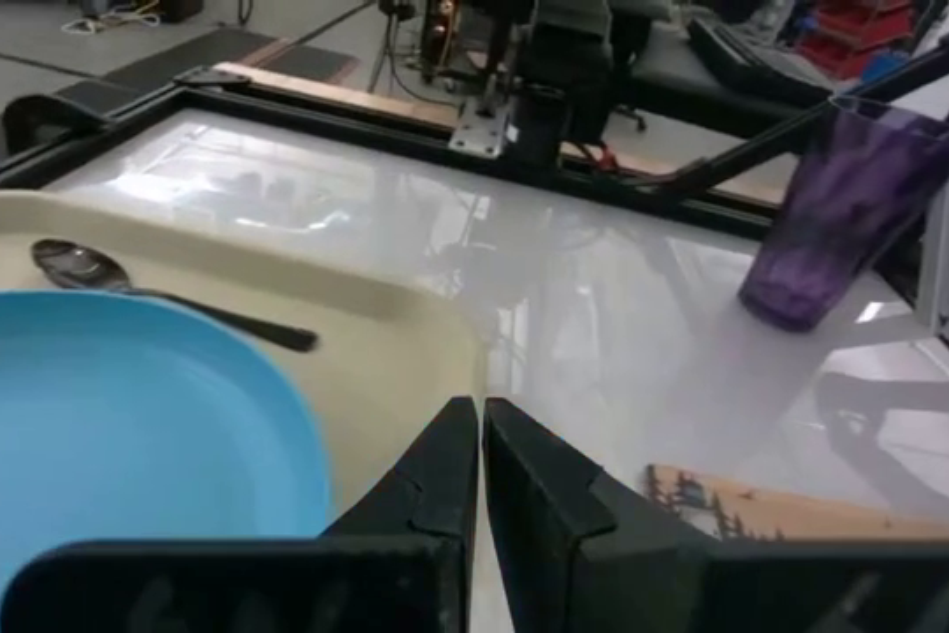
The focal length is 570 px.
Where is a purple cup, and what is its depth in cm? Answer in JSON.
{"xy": [886, 155], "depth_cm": 36.2}
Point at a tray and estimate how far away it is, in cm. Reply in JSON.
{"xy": [394, 363], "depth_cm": 33.5}
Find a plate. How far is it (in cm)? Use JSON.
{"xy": [81, 415], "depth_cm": 26.6}
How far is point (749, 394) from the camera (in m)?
0.377
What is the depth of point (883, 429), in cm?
37.0
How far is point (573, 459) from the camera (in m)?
0.078
